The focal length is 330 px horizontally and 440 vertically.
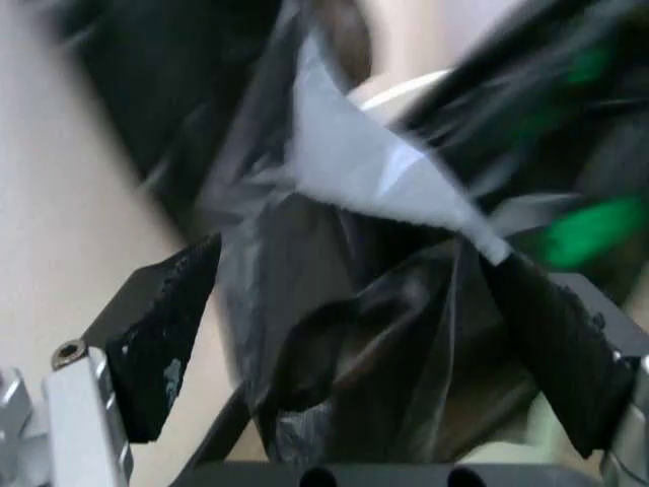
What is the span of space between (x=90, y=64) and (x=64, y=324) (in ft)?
0.619

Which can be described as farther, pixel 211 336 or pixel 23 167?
pixel 211 336

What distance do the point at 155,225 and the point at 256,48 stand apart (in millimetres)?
198

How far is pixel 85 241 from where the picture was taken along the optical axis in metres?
0.328

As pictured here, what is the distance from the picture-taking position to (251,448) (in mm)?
486

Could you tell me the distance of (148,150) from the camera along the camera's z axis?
0.311m

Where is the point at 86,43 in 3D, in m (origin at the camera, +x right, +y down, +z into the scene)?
(-0.195, -0.125, 0.268)

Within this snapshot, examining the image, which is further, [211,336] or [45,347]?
[211,336]

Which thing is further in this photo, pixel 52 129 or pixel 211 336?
pixel 211 336

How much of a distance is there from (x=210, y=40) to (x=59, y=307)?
0.257m

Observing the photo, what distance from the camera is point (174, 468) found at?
424 millimetres

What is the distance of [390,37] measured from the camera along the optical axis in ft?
2.291

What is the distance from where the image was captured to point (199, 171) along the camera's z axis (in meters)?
0.363

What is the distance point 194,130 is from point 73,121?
0.357 feet

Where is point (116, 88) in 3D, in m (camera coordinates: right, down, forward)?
(-0.181, -0.103, 0.285)

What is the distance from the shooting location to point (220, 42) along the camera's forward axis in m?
0.371

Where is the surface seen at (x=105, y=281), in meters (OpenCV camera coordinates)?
(-0.229, 0.028, 0.345)

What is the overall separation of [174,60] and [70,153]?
12.0 cm

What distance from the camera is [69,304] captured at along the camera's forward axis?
323mm

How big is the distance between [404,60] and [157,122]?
0.591 m

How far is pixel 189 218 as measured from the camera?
353 millimetres
